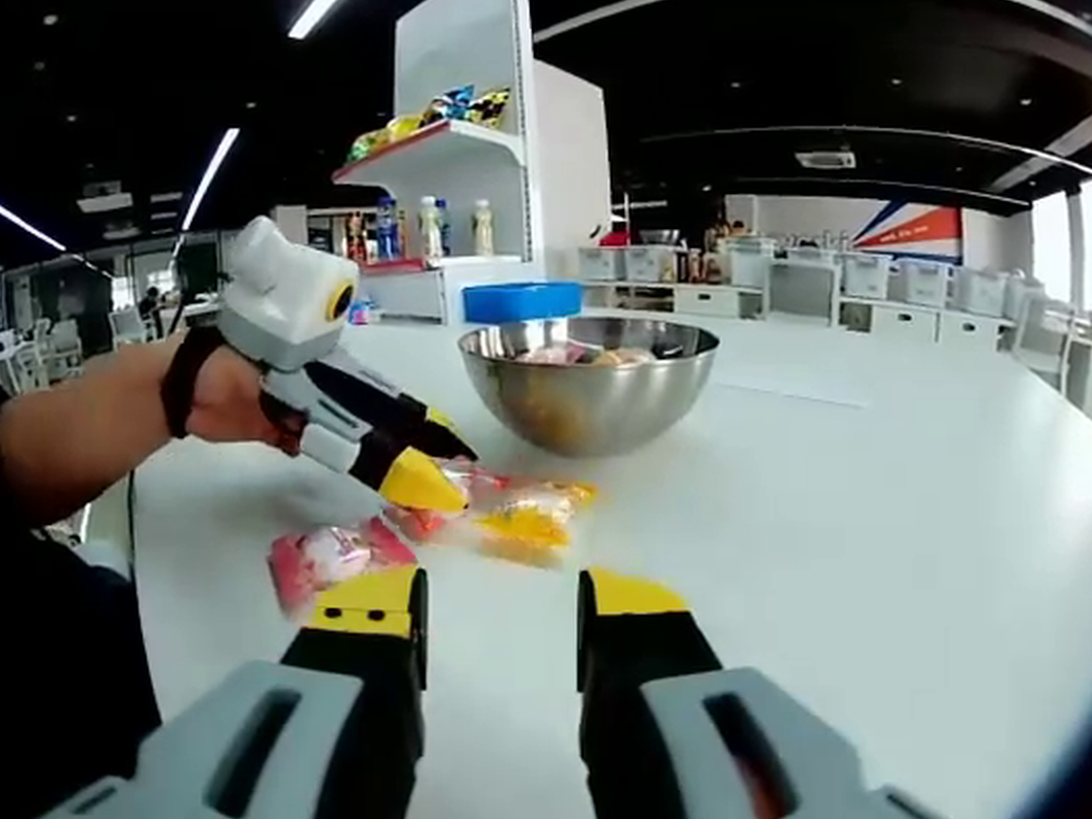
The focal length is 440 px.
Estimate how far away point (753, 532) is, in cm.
20.7
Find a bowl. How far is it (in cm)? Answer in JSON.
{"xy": [580, 410], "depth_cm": 25.8}
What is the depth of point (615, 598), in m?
0.087
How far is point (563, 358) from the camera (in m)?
0.382
